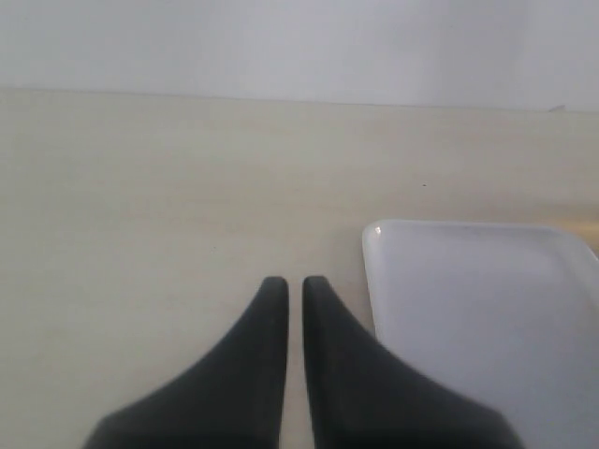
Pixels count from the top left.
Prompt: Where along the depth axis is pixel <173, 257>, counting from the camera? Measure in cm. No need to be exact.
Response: Approximately 39 cm.

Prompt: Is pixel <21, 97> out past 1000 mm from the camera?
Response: Nope

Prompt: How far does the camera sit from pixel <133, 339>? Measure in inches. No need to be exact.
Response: 13 in, roughly.

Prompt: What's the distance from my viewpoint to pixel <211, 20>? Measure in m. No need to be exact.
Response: Roughly 0.55 m from the viewpoint.

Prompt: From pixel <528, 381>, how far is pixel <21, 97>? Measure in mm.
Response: Somewhere around 642 mm.

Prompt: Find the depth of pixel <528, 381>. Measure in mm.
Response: 311 mm, roughly.

